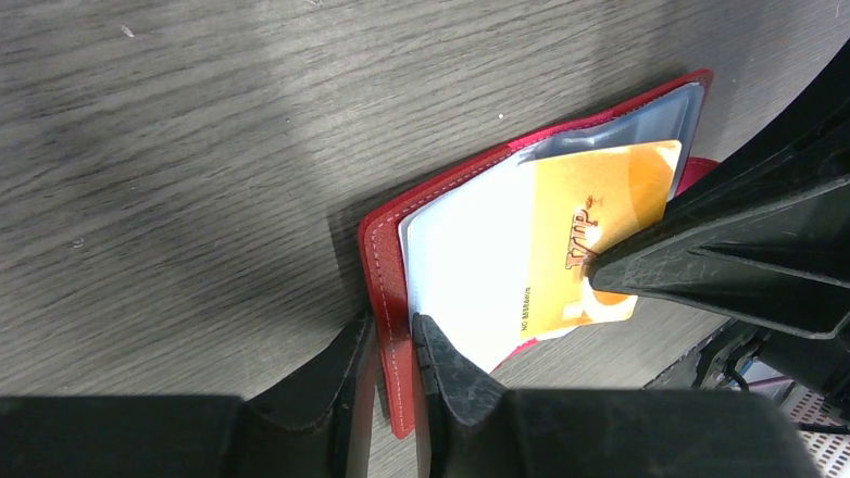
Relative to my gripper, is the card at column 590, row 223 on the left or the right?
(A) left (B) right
(B)

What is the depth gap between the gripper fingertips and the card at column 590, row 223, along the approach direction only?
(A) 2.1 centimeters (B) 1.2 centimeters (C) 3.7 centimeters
(C)

